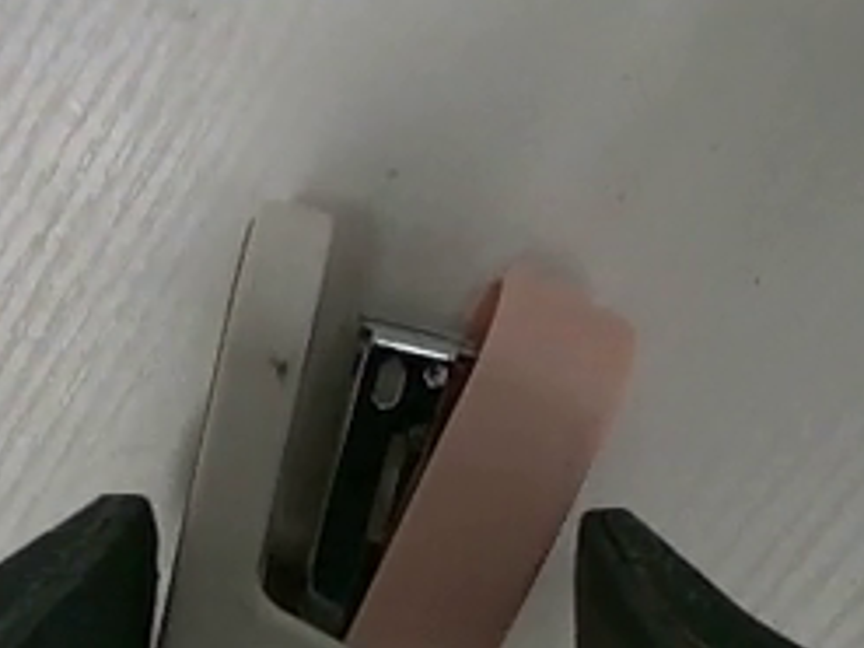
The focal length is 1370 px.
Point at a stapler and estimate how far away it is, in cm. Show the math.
Position in the image: (466, 513)
Edge pixels: (186, 503), (526, 597)
Span in pixels = sqrt((526 - 186)^2 + (597 - 503)^2) = 353 px
Real span: about 3.5 cm
Depth = focal length * real span / span in pixels = 1370 * 3.5 / 353 = 13.6 cm
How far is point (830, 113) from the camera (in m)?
0.151
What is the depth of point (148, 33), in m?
0.149
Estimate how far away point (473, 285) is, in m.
0.155
